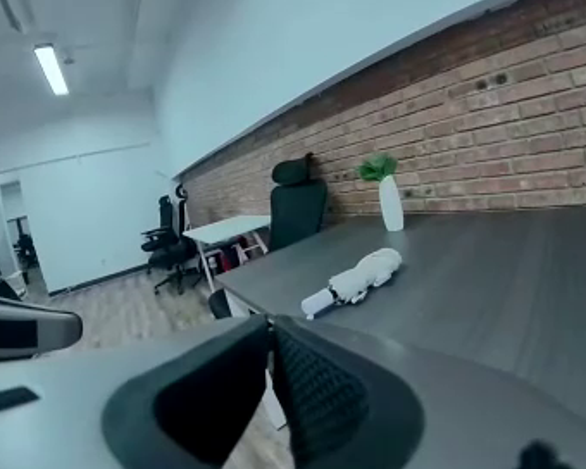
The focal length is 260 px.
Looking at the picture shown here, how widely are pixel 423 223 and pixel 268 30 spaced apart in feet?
4.387

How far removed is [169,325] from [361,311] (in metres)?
2.170

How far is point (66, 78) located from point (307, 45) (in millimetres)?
3978

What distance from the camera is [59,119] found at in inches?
120.63

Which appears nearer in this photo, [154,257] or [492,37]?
[492,37]

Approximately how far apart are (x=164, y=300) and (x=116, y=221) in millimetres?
2066

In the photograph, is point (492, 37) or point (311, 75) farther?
point (311, 75)

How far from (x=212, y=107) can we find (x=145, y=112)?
2722mm

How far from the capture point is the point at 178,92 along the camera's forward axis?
272.7 cm

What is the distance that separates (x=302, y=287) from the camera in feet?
2.307

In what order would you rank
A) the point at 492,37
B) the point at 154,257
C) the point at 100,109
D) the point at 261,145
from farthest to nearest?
the point at 100,109, the point at 154,257, the point at 261,145, the point at 492,37

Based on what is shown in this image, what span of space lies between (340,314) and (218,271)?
8.803ft

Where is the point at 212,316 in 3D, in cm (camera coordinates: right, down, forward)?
(-69.1, 73.5, 223.2)

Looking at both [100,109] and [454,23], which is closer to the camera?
[454,23]

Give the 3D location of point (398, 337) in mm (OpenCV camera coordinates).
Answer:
(178, 176, 426)

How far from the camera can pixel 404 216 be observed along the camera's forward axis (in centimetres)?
110.9

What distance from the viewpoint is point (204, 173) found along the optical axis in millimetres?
3092

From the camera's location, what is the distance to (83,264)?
3.563 meters

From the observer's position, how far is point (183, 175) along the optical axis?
382.7 cm

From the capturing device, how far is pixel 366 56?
34.49 inches

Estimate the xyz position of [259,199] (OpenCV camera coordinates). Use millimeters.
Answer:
(-281, -293, 2159)

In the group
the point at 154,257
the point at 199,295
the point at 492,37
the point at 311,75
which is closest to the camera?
the point at 492,37

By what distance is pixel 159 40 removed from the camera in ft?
8.433
